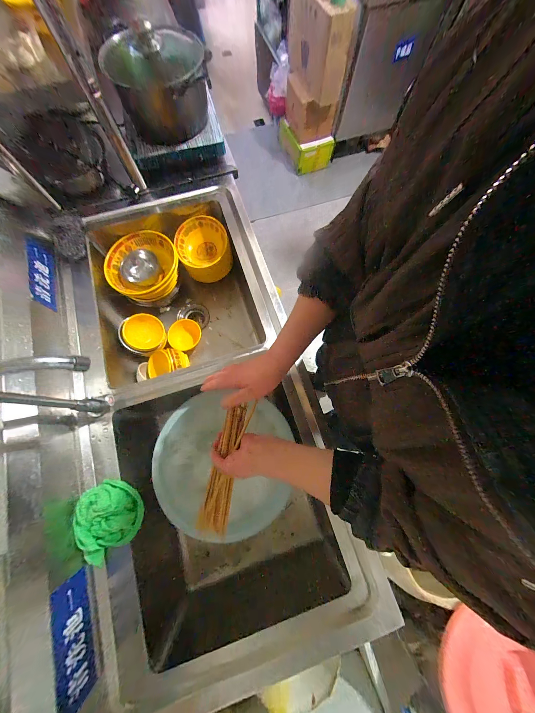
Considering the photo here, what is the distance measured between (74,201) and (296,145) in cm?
142.6

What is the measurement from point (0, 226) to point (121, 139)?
0.364 meters

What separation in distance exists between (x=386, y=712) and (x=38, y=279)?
1.670 meters

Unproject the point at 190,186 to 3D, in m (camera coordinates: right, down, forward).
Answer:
(-0.239, -0.529, 0.726)

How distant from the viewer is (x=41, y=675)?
47.6 centimetres

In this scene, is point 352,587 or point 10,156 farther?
point 10,156

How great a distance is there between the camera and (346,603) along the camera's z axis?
18.24 inches

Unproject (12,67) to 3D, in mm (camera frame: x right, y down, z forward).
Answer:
(-548, -621, 503)

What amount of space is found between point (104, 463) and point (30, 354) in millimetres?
276

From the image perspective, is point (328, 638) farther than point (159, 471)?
No

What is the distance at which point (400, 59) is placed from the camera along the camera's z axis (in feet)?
4.327

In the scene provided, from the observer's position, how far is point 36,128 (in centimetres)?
55.4

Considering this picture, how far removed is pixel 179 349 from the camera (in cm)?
76.2

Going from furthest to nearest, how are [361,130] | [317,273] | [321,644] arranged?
[361,130] > [321,644] > [317,273]

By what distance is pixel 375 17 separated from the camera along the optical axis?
109.4cm

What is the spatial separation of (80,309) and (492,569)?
89.9cm

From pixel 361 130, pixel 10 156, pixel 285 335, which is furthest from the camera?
pixel 361 130

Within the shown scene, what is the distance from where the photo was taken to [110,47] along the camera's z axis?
61.2 centimetres

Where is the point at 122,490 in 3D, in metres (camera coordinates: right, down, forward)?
(-0.312, 0.287, 0.503)

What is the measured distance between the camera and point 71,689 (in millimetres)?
375

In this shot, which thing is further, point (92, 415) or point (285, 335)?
point (92, 415)

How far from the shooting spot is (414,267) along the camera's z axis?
29.0cm

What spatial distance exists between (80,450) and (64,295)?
1.321ft
